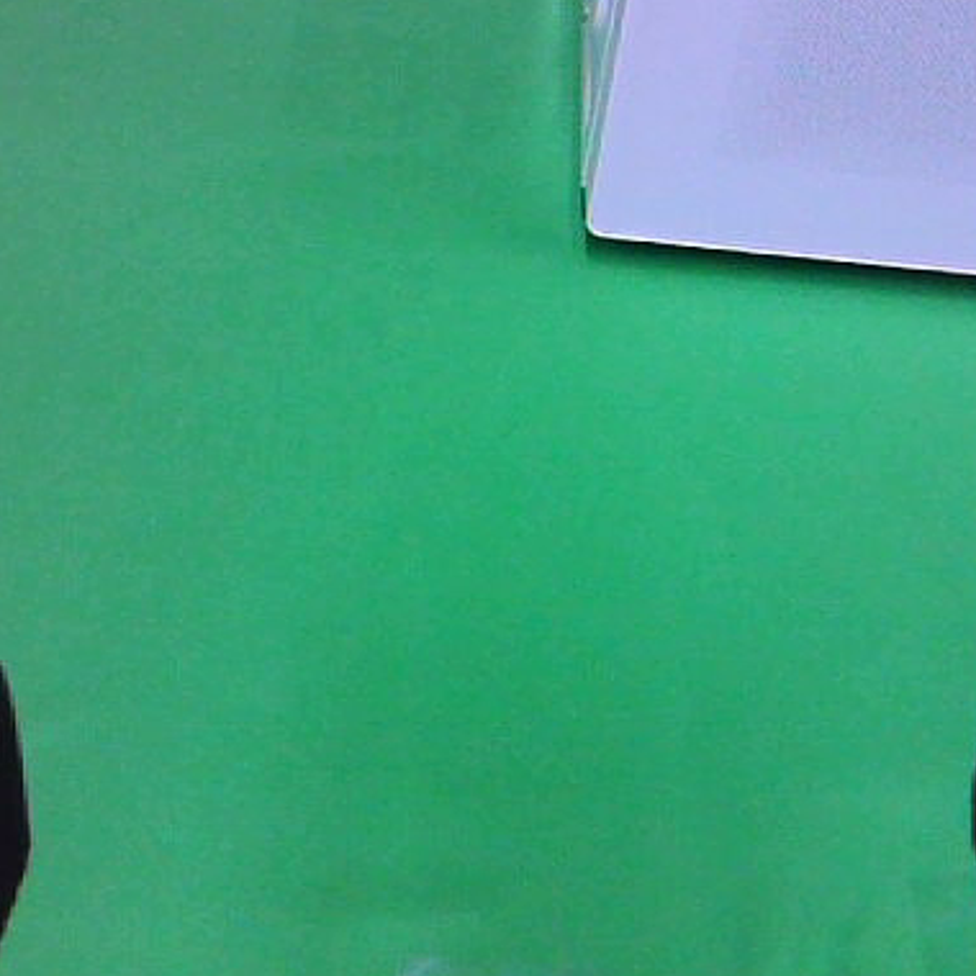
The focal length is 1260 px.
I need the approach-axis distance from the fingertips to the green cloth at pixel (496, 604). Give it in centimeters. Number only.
27.3
